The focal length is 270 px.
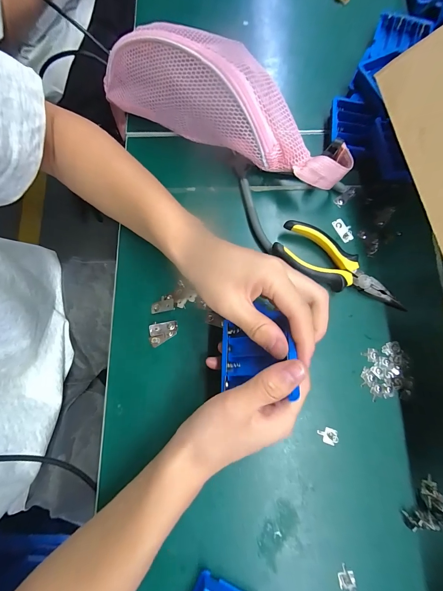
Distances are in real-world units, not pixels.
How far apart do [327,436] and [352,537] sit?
0.090 metres

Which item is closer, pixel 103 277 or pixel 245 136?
pixel 245 136

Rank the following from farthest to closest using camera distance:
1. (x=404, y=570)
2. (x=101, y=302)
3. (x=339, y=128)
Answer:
(x=101, y=302), (x=339, y=128), (x=404, y=570)

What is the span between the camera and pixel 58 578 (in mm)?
203

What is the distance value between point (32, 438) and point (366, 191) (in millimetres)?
488

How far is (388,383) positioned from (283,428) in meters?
0.149

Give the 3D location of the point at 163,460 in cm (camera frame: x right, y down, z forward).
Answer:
(-4.5, 12.9, 20.9)

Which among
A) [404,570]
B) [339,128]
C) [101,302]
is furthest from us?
[101,302]

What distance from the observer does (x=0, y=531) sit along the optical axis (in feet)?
1.649

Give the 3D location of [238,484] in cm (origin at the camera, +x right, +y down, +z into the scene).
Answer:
(1.7, 18.3, 25.8)

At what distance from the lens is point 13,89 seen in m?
0.205

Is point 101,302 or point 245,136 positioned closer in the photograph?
point 245,136

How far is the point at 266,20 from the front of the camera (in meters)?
0.382

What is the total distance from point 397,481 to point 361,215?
0.934 feet

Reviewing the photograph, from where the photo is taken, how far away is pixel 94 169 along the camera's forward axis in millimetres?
275

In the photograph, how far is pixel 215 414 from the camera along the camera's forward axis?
0.641ft

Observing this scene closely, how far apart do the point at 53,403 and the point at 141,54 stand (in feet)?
1.393

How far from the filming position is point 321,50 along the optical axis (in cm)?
37.0

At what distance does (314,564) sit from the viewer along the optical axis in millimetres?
248

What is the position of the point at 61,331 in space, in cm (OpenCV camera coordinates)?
(-22.4, 5.1, 37.4)

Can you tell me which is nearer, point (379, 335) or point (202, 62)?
point (202, 62)

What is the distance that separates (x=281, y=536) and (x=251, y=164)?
0.390 metres

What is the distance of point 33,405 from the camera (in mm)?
331
